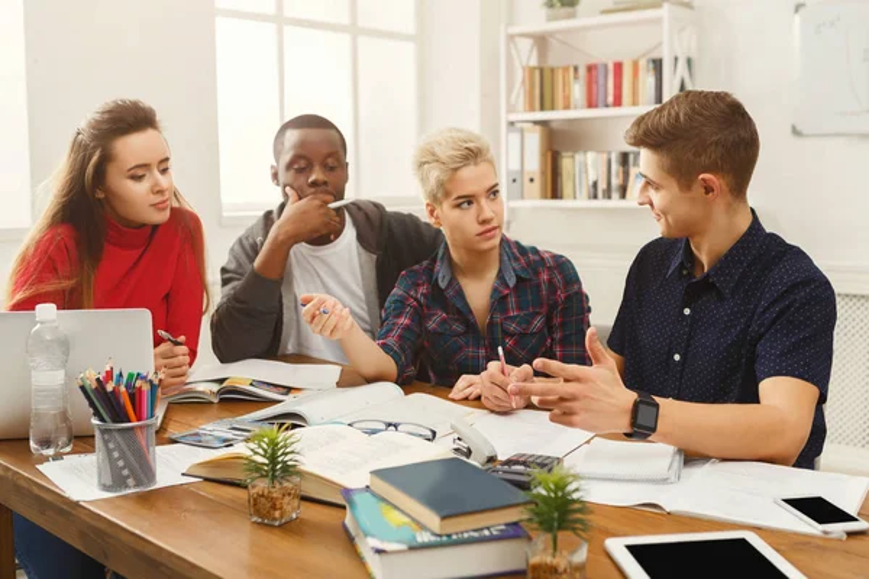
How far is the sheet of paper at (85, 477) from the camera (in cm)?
139.9
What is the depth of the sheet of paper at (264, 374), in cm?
196.6
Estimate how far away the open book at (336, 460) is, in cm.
130.9
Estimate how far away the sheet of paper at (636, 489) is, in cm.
124.7
